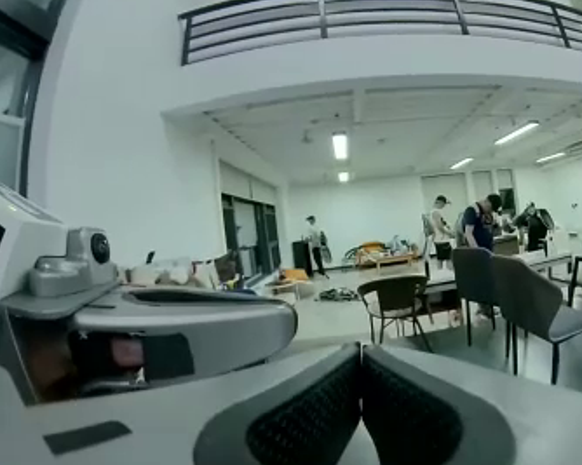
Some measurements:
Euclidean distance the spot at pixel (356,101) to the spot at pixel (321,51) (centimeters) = 86.4
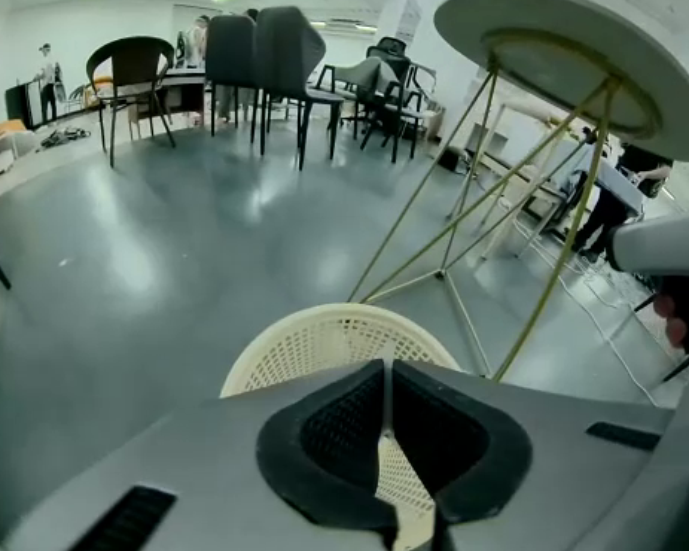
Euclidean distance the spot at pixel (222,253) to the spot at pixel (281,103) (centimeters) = 301.0
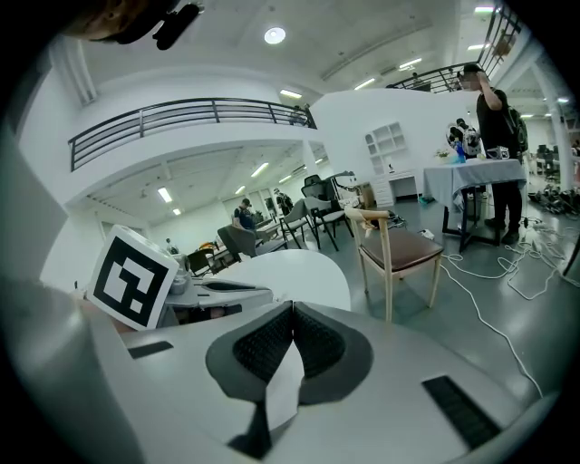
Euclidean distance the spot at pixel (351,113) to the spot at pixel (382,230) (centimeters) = 483.6
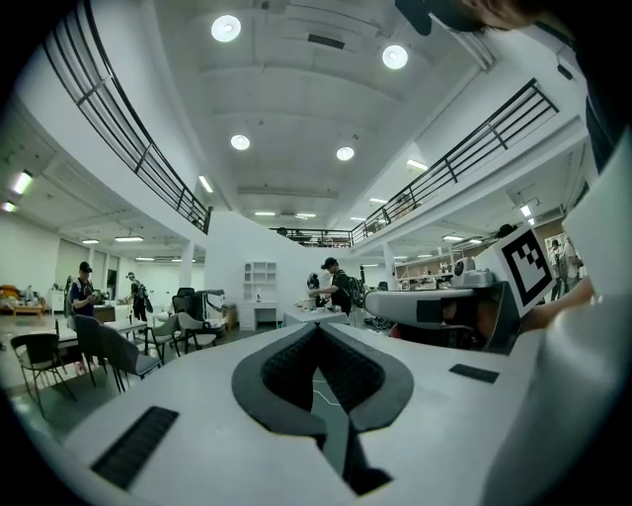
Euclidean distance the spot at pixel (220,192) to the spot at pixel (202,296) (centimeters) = 502.5
